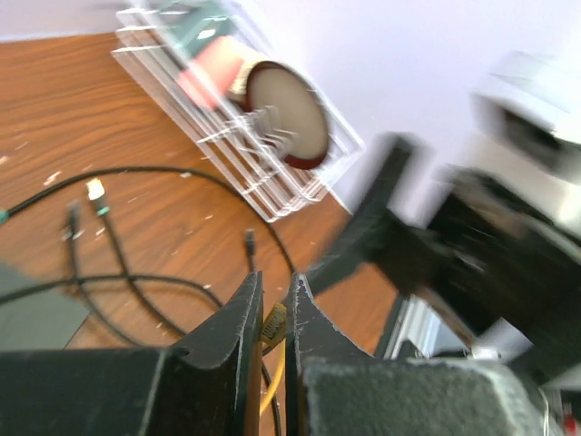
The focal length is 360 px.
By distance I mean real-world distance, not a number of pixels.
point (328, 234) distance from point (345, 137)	221 millimetres
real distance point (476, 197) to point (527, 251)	35 millimetres
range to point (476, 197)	182 millimetres
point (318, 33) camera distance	691 millimetres
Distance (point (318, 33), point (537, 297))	669 millimetres
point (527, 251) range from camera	163 millimetres
